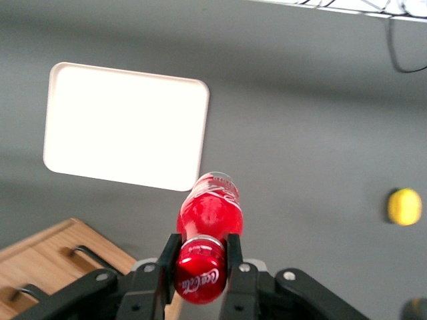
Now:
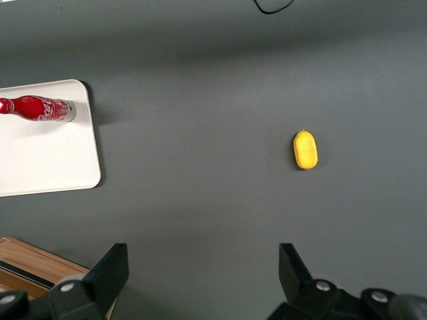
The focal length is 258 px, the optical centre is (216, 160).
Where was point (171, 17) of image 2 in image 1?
[310, 49]
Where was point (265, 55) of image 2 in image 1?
[387, 109]
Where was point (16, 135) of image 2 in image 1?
[118, 119]
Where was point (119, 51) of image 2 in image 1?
[251, 66]
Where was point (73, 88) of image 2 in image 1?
[193, 88]
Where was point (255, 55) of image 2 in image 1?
[378, 106]
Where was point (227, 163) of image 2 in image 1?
[323, 200]
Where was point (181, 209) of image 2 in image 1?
[266, 232]
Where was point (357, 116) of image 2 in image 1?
out of view
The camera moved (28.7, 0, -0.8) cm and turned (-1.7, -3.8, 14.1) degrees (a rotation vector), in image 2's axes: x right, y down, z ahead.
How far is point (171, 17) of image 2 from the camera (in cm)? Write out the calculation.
In image 1: (310, 49)
Lens distortion: small
With the camera's turn undone = (310, 49) rotated by (1.7, 3.8, -14.1) degrees = (299, 15)
Parallax in x = 299 - 171 = 128 px
Pixels from centre = 299 - 216 = 83 px
Depth = (focal length × move right - pixels from centre × move ahead) / parallax = (258 × 28.7 - 83 × (-0.8)) / 128 = (7404.6 - (-66.4)) / 128 = 7471 / 128 = 58.4 cm
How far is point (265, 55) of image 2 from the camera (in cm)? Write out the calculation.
In image 1: (387, 109)
Lens distortion: small
With the camera's turn undone = (387, 109) rotated by (1.7, 3.8, -14.1) degrees = (394, 54)
Parallax in x = 394 - 265 = 129 px
Pixels from centre = 394 - 216 = 178 px
Depth = (focal length × move right - pixels from centre × move ahead) / parallax = (258 × 28.7 - 178 × (-0.8)) / 129 = (7404.6 - (-142.4)) / 129 = 7547 / 129 = 58.5 cm
